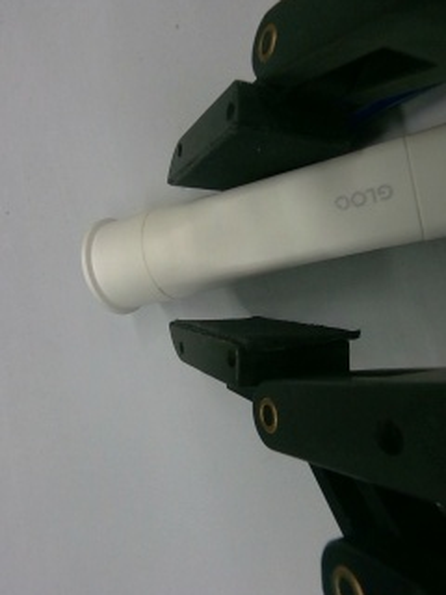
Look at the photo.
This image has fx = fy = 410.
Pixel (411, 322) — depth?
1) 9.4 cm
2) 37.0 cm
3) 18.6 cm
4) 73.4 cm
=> 1)
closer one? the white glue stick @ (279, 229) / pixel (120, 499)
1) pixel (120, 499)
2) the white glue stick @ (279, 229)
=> 2)
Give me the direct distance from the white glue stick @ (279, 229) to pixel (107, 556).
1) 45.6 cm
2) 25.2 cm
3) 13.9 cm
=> 3)
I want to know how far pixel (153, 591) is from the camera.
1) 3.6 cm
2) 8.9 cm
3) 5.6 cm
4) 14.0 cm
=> 4)
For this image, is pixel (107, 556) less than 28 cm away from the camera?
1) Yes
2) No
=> 1)
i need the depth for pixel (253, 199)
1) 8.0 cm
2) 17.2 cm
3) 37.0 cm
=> 1)
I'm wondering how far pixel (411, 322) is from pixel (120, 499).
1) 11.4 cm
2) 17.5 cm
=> 1)
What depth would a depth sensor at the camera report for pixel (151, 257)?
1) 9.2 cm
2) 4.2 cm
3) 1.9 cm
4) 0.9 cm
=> 1)
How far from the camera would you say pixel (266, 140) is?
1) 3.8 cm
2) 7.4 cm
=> 2)
